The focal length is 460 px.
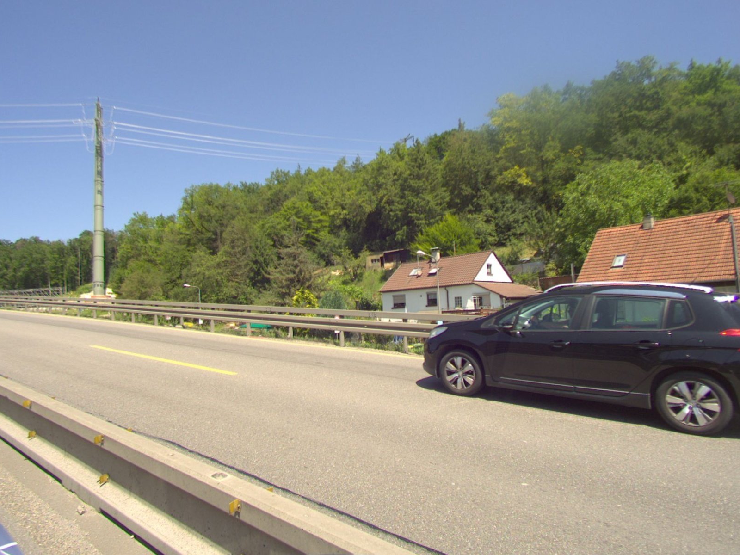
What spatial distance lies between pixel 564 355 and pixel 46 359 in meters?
9.86

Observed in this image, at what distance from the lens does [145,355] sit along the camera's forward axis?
9825 mm

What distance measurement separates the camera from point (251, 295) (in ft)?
247

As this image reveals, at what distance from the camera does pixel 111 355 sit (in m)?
9.83

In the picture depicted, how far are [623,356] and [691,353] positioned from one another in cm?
58

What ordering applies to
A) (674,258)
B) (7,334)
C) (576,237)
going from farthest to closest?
(576,237) > (674,258) > (7,334)

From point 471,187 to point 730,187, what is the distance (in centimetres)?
3606

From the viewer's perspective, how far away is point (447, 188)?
73.3 metres

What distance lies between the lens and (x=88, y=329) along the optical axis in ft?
51.2

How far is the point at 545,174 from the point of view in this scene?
6520cm

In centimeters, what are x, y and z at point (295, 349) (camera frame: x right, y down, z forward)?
(-179, 168, 1098)

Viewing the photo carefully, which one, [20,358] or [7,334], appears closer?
[20,358]

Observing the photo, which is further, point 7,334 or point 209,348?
point 7,334

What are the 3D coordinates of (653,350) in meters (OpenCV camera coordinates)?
(2.95, 0.74, 5.06)

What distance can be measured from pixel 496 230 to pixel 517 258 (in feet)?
42.7

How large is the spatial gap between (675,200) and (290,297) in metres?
33.2

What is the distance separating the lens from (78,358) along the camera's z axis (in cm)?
944

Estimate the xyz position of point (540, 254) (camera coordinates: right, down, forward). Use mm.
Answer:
(17767, -2340, 49889)

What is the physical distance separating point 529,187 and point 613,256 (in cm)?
3605

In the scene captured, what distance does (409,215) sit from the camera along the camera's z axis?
66.9 metres

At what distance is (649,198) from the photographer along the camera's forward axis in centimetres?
3857

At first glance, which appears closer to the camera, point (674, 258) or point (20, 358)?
point (20, 358)

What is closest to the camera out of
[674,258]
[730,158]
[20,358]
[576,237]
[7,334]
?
[20,358]
